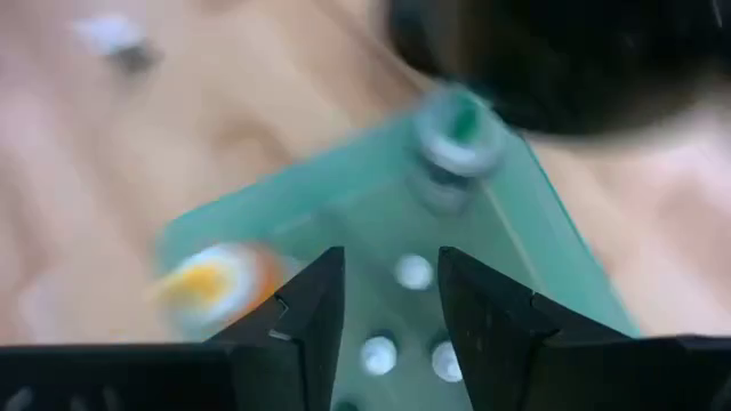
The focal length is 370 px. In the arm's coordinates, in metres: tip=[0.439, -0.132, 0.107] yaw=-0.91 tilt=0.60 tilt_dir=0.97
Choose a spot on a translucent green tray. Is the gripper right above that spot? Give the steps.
Translucent green tray: at (338, 200)
Going straight down, the gripper lands at: (421, 275)
Error right in the image ~ -0.051 m
Error up in the image ~ 0.047 m
Image right, in the arm's axes = (cos(yaw), sin(yaw)) = (cos(-0.91), sin(-0.91)) = (0.614, -0.790)
Image up, in the arm's axes = (-sin(yaw), cos(yaw)) = (0.790, 0.614)
Move = error right * image right + error up * image up = -0.051 * (0.614, -0.790) + 0.047 * (0.790, 0.614) = (0.006, 0.069) m
Target = tip + move = (0.439, -0.132) + (0.006, 0.069) = (0.445, -0.063) m
Length of the move = sqrt(0.006**2 + 0.069**2) = 0.069 m
Lined up (within 0.02 m)? 0.069 >= 0.02, so no
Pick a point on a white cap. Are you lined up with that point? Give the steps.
White cap: at (446, 364)
Going straight down, the gripper lands at: (421, 275)
Error right in the image ~ 0.012 m
Error up in the image ~ -0.047 m
Image right, in the arm's axes = (cos(yaw), sin(yaw)) = (cos(-0.91), sin(-0.91)) = (0.614, -0.790)
Image up, in the arm's axes = (-sin(yaw), cos(yaw)) = (0.790, 0.614)
Move = error right * image right + error up * image up = 0.012 * (0.614, -0.790) + (-0.047) * (0.790, 0.614) = (-0.030, -0.038) m
Target = tip + move = (0.439, -0.132) + (-0.030, -0.038) = (0.409, -0.170) m
Length of the move = sqrt((-0.030)**2 + (-0.038)**2) = 0.048 m
Lined up (within 0.02 m)? 0.048 >= 0.02, so no
